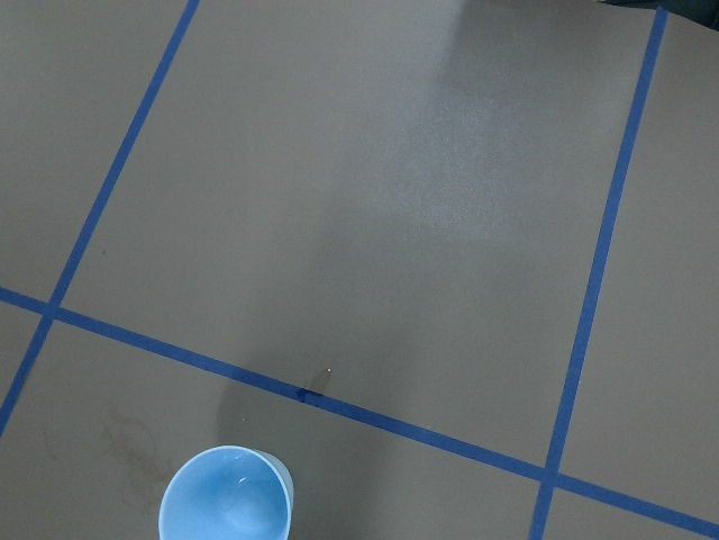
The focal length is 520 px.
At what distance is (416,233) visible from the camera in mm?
412

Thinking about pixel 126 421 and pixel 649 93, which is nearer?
pixel 126 421

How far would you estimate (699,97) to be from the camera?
430 mm

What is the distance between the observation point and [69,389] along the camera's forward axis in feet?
1.289

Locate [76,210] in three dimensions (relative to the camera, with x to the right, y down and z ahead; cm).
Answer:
(-23.1, -4.7, 42.4)

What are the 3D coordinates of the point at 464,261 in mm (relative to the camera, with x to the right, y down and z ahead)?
(82, -5, 406)

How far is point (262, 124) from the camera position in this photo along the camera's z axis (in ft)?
1.428

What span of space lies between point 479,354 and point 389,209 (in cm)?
13.3

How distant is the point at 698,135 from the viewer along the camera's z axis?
0.423 meters

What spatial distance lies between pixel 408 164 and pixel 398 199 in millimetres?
31

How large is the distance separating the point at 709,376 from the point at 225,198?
1.297ft

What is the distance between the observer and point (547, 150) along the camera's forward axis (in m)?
0.424

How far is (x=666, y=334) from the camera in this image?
39.0 centimetres

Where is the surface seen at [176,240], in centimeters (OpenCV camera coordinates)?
(-14.7, -2.2, 41.6)

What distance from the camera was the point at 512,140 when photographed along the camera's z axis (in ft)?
1.399

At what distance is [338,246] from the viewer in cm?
41.1

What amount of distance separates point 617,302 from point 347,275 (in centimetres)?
20.8

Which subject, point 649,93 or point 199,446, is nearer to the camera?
point 199,446

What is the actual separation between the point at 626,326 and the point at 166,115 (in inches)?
16.04

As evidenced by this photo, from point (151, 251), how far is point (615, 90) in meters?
0.405

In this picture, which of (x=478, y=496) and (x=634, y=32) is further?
(x=634, y=32)
